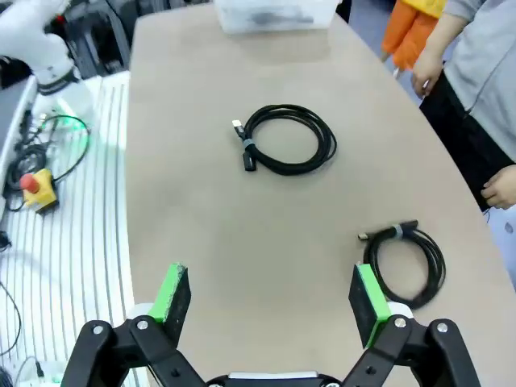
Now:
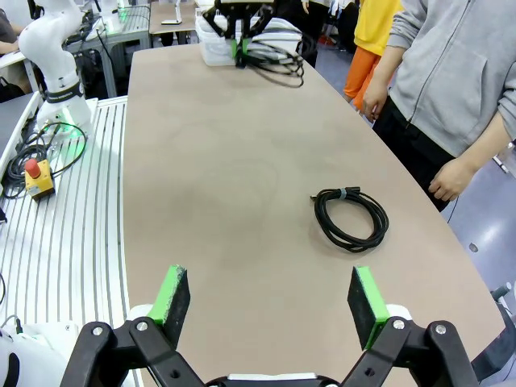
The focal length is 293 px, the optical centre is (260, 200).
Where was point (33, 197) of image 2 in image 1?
[37, 212]
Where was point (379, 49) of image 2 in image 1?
[422, 5]
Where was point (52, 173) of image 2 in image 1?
[55, 180]
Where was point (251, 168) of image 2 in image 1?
[284, 193]
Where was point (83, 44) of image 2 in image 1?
[87, 7]
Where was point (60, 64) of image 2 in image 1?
[46, 53]
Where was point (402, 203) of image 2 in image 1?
[461, 235]
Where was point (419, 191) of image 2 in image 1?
[480, 216]
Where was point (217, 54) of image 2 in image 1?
[237, 19]
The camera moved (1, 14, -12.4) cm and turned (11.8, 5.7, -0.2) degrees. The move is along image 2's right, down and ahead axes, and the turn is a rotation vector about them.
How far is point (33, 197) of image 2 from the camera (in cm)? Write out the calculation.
Match in image 1: (37, 212)
Lens distortion: too large to triangulate
Depth ≈ 60.5 cm
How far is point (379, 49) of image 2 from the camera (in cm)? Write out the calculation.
Match in image 1: (422, 5)
Lens distortion: too large to triangulate
Depth ≈ 152.4 cm
